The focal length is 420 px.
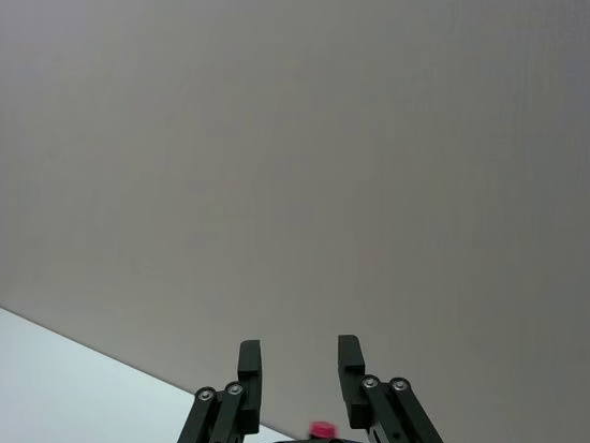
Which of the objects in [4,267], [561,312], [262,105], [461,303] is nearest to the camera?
[561,312]

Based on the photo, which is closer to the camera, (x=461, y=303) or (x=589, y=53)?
(x=589, y=53)

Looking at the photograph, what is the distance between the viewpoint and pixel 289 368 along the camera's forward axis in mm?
380

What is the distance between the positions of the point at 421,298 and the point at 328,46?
17.8 cm

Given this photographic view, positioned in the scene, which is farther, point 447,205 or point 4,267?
point 4,267

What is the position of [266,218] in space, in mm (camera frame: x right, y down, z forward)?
(-23, -2, 343)

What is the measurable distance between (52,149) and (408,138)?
0.424 m

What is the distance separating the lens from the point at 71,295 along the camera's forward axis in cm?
56.8

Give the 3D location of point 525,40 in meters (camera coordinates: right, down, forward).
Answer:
(0.116, -0.092, 0.216)

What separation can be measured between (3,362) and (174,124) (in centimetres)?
43.8

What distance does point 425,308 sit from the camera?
289 millimetres

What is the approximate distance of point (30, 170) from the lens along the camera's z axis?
0.531 meters

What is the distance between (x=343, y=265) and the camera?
31.6cm

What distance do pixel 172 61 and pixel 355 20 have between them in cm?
16.6

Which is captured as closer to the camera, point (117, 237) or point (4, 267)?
point (117, 237)

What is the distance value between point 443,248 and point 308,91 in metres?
0.137

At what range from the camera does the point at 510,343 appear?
26.4 cm

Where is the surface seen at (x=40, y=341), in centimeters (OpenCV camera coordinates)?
(-36.5, 17.2, 59.1)

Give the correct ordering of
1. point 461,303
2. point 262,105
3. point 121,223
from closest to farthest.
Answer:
point 461,303 < point 262,105 < point 121,223

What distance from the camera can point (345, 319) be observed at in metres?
0.329

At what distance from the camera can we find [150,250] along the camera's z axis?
44.2cm

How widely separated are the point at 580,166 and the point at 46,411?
0.548 meters

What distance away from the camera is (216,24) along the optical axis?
12.40 inches
